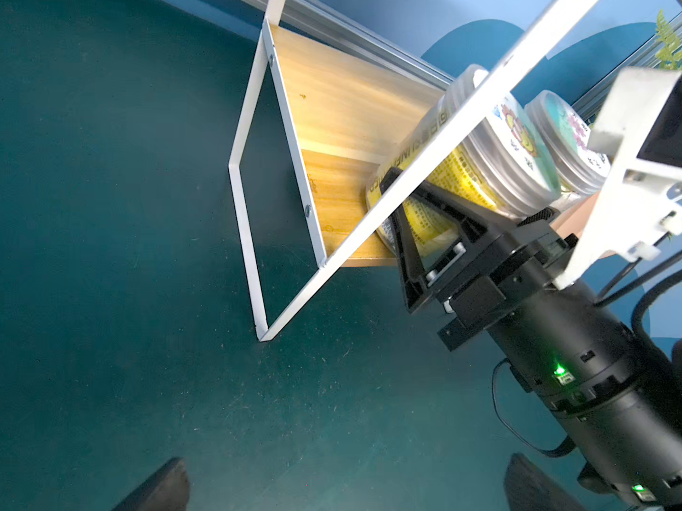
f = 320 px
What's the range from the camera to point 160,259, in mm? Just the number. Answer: 292
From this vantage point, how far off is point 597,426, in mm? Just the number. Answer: 137
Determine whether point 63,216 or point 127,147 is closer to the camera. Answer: point 63,216
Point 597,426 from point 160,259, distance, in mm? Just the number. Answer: 326
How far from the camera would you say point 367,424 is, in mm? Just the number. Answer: 317
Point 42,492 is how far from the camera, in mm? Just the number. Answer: 197
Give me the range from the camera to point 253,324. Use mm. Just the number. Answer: 306
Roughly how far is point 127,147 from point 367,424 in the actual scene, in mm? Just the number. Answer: 351
